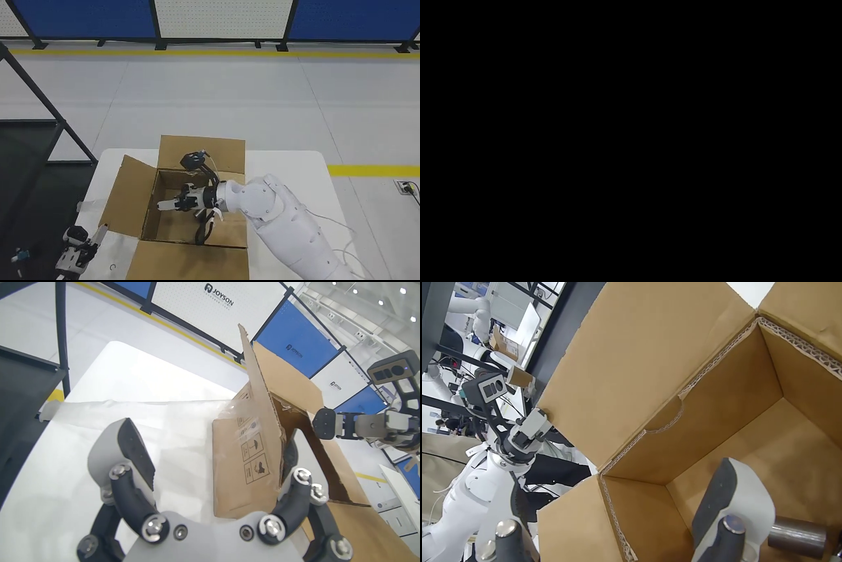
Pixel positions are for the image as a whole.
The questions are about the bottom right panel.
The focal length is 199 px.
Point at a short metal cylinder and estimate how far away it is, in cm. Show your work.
Location: (796, 538)
Opposite edges: (794, 553), (802, 520)
Size in the image = sqrt((802 - 794)**2 + (553 - 520)**2) = 34 px
Actual size ~ 3.6 cm
Distance = focal length * actual size / size in the image = 199 * 3.6 / 34 = 21.1 cm
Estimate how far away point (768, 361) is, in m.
0.197
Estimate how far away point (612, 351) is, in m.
0.210
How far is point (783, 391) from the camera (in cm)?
24.5
